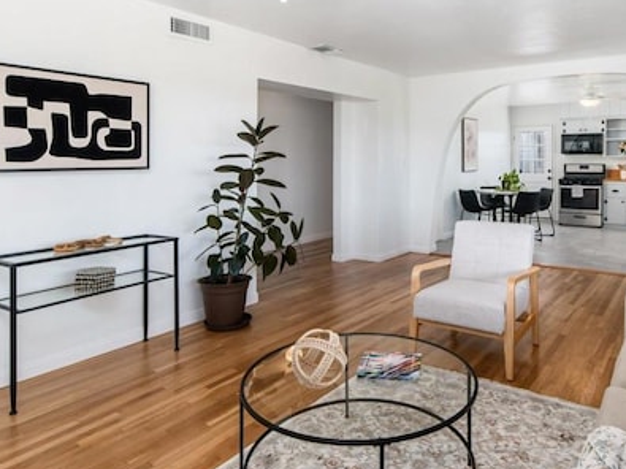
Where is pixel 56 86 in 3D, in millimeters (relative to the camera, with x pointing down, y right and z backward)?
(-892, -1533, -3402)

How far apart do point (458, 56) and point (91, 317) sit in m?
4.42

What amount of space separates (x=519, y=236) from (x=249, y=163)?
2537 mm

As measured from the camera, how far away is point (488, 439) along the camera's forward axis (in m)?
2.32

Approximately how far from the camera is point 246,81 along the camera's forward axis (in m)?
4.69

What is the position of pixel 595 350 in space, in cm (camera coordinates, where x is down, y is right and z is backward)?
(79, 190, -337)

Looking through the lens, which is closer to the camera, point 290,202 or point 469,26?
point 469,26

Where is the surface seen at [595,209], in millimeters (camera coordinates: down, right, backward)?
(-490, 5614, -9992)

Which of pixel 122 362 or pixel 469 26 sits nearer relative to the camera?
pixel 122 362

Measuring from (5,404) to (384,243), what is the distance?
4.82m

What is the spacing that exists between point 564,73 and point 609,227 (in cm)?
526

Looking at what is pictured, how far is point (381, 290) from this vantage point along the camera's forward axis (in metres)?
5.28

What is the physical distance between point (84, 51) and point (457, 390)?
3.10 metres

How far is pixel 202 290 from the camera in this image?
4.25 m

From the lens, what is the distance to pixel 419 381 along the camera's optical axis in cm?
239

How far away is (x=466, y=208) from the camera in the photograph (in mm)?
8464

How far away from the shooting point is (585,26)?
436 centimetres

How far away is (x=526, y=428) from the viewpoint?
240 cm

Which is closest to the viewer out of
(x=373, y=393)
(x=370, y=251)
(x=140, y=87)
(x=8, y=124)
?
(x=373, y=393)

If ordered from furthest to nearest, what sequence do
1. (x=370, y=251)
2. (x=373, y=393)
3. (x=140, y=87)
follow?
(x=370, y=251), (x=140, y=87), (x=373, y=393)

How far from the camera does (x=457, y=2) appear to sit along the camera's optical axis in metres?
3.83

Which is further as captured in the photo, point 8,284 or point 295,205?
point 295,205

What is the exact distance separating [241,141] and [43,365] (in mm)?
2288
